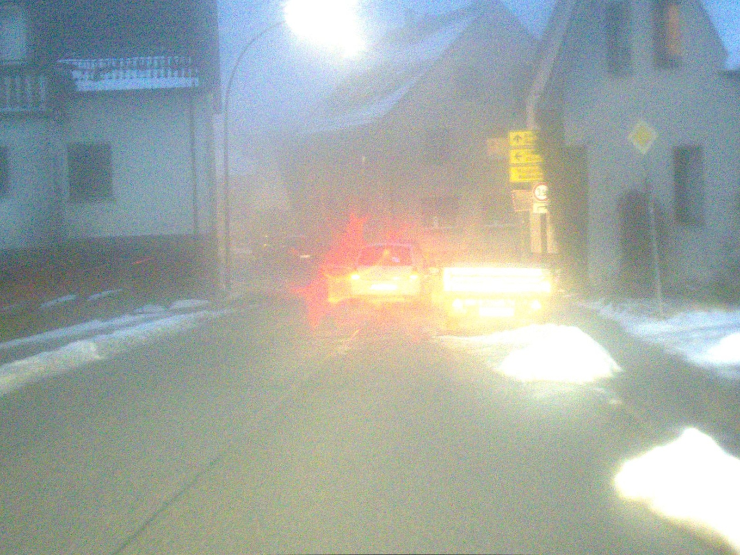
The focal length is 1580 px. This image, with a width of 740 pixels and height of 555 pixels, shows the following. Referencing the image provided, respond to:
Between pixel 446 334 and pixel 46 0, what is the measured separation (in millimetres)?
15022

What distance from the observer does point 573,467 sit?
10352mm

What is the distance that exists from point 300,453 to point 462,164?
37.2 metres

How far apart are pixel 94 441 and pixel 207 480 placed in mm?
2439

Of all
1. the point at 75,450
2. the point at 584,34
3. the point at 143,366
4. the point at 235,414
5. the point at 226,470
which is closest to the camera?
the point at 226,470

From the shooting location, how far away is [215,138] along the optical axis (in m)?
35.1

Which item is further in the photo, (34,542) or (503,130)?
(503,130)

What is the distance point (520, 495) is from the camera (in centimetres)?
942

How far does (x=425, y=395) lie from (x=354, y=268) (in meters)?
18.6

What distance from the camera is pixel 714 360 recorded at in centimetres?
1718

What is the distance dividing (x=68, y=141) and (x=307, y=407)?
67.6ft

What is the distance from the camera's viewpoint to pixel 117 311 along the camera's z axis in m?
27.0

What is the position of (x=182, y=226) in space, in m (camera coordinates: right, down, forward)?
(-4.15, -1.13, 35.17)

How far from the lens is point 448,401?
1454 centimetres

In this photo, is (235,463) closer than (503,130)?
Yes

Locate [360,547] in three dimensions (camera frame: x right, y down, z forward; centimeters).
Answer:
(-5, 133, 787)

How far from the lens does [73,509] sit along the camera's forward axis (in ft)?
29.4

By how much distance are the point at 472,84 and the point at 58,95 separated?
1639 centimetres

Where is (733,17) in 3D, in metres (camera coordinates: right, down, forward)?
(6.48, -4.60, 28.11)

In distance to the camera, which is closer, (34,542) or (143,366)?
(34,542)

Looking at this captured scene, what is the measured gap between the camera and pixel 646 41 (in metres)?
31.3

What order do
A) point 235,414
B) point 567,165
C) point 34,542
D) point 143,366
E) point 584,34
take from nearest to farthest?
1. point 34,542
2. point 235,414
3. point 143,366
4. point 584,34
5. point 567,165

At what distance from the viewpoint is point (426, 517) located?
28.8 ft
